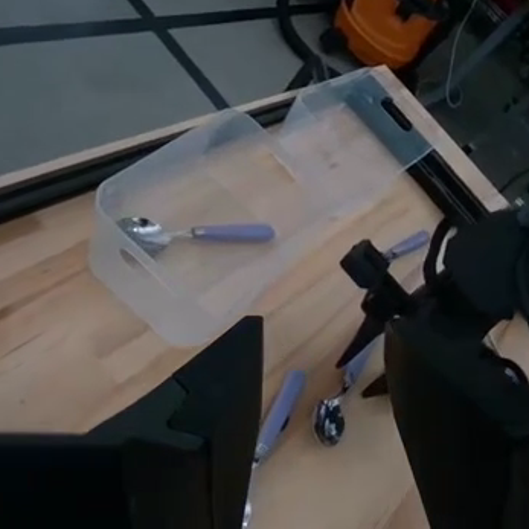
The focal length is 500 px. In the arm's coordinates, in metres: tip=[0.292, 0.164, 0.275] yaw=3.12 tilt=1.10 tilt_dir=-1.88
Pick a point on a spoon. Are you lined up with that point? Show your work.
Spoon: at (147, 229)
Spot straight below the gripper: below the image
Error right in the image ≈ -0.008 m
Error up in the image ≈ 0.230 m
Image right, in the arm's axes = (cos(yaw), sin(yaw)) = (cos(3.12), sin(3.12)) = (-1.000, 0.022)
Image up, in the arm's axes = (-sin(yaw), cos(yaw)) = (-0.022, -1.000)
Move = error right × image right + error up × image up = -0.008 × (-1.000, 0.022) + 0.230 × (-0.022, -1.000) = (0.003, -0.230) m
Target = tip + move = (0.292, 0.164) + (0.003, -0.230) = (0.295, -0.066) m
Length of the move = √(0.003² + (-0.230)²) = 0.230 m
Lined up (within 0.02 m)? 0.230 ≥ 0.02, so no
